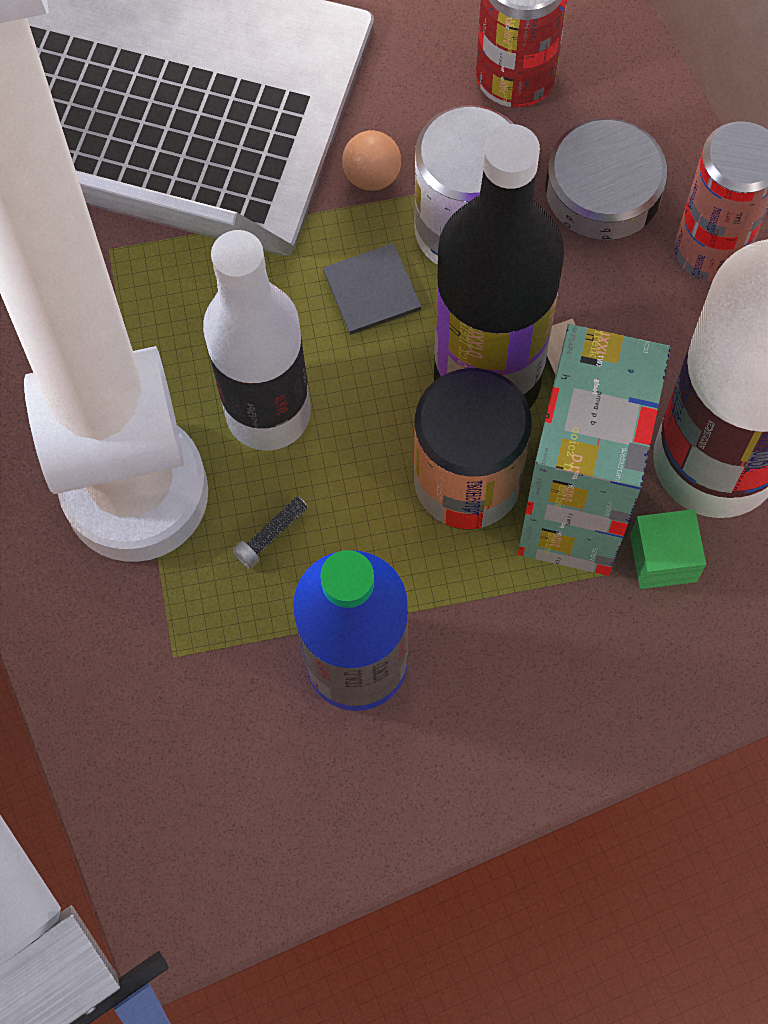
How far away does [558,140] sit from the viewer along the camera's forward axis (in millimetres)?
1240

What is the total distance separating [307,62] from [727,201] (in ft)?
1.151

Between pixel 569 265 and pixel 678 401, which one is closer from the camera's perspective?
pixel 678 401

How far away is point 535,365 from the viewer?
44.50 inches

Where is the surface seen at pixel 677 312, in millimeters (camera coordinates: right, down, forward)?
(209, -142, 1228)

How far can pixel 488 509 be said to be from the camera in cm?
113.7

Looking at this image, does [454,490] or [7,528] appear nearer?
[454,490]

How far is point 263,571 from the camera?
1.166 m

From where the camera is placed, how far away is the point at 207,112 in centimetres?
127.3

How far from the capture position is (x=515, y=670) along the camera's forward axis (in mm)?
1141

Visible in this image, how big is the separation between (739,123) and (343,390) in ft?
1.057

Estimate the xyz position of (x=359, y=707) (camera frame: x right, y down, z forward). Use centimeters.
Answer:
(-1.6, 12.8, 112.4)

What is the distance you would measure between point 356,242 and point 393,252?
1.18 inches

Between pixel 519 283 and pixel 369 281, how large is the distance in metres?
0.239

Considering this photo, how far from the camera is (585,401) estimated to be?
1017 mm

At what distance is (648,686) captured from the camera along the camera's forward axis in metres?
1.136

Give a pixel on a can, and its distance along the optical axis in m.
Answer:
(470, 447), 1.076 m

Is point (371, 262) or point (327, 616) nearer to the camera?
point (327, 616)
